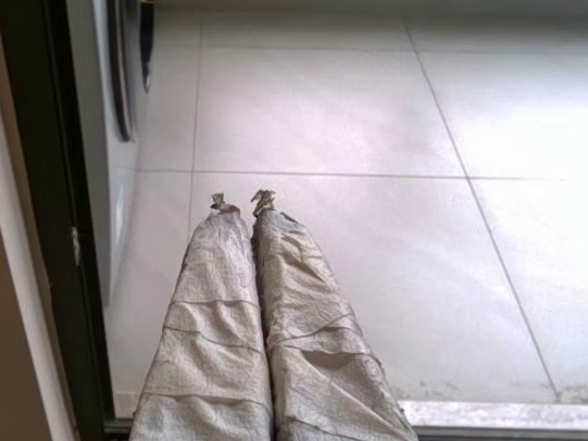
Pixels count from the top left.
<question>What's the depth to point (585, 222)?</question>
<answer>5.2 ft</answer>
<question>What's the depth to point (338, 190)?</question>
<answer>5.2 ft</answer>
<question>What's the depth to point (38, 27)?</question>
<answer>1.8 ft</answer>
